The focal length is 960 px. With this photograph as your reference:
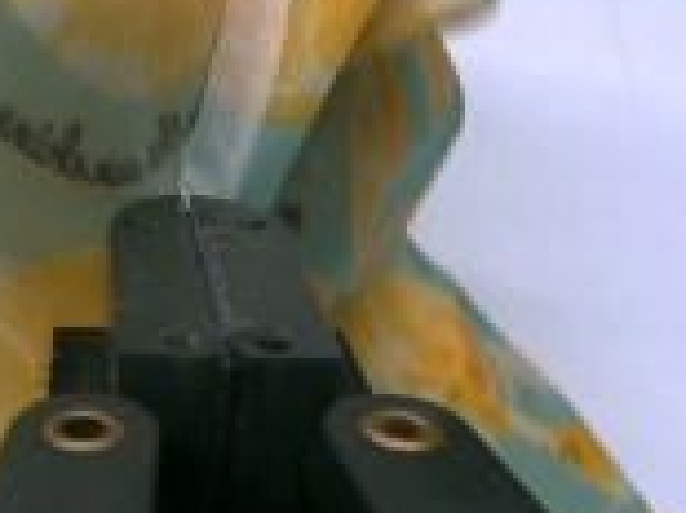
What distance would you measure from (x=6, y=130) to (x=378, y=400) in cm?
6.8

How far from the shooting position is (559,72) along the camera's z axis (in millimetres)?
374

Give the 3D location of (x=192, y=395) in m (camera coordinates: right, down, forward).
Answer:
(-0.012, 0.012, 0.079)

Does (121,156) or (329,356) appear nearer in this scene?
(329,356)

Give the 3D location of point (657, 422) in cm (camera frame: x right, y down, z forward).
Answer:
(7.3, 4.0, 26.0)

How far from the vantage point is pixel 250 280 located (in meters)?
0.092

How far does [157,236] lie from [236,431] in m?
0.029

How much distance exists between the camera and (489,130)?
344 millimetres

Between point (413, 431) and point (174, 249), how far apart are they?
33 millimetres

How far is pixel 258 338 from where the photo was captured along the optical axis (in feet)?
0.269

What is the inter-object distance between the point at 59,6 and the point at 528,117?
25.4cm

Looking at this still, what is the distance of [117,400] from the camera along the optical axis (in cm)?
7.4

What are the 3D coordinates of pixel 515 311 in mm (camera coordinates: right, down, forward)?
(45, 15, 282)

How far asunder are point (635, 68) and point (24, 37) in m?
0.303

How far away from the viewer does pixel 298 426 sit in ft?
0.265

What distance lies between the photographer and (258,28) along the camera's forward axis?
0.419ft

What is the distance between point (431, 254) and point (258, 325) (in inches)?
8.41

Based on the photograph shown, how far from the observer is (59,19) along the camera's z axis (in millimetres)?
118

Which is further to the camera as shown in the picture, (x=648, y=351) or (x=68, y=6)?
(x=648, y=351)

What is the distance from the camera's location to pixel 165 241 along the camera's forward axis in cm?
10.0

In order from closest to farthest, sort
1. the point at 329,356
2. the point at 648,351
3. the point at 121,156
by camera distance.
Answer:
the point at 329,356 < the point at 121,156 < the point at 648,351

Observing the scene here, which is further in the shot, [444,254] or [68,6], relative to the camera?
[444,254]

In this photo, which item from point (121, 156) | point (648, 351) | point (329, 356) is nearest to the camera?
point (329, 356)
